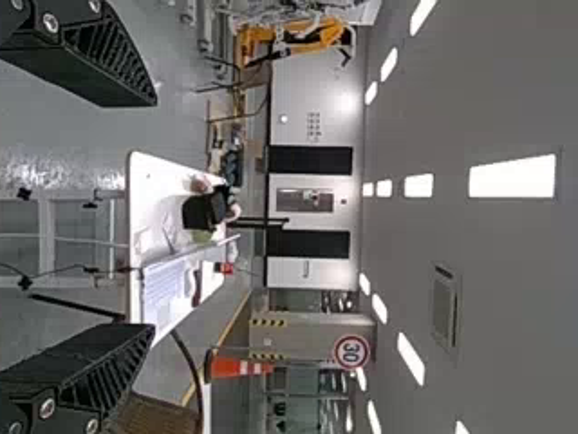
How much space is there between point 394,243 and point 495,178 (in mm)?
3568

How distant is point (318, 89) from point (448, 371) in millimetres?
7687

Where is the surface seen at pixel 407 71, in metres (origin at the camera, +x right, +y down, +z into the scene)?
(1.856, -2.285, 6.051)

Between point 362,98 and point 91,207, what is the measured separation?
375.68 inches

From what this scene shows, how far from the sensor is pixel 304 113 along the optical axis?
9.933m

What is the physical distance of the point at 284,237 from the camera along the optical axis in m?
9.949

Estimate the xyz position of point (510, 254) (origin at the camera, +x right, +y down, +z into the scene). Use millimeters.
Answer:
(1660, 278, 2876)

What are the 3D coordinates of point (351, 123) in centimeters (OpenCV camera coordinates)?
(159.5, -238.0, 993.0)

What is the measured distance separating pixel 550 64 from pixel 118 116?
277.2 centimetres

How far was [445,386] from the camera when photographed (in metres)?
4.087

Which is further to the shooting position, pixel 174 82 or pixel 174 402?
pixel 174 402

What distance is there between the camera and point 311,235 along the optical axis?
9914 millimetres

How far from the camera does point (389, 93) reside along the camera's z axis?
7.390 meters

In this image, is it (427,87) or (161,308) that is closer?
(161,308)

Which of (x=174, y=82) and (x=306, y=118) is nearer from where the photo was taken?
(x=174, y=82)

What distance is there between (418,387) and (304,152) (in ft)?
21.069

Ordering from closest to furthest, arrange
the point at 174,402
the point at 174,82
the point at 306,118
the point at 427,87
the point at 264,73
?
1. the point at 174,82
2. the point at 174,402
3. the point at 264,73
4. the point at 427,87
5. the point at 306,118

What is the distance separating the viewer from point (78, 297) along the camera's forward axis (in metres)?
2.103

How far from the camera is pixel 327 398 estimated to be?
376.19 inches

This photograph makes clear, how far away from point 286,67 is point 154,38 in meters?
7.438

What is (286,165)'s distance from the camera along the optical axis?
393.17 inches

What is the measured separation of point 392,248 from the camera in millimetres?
6650

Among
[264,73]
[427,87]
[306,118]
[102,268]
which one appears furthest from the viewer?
[306,118]
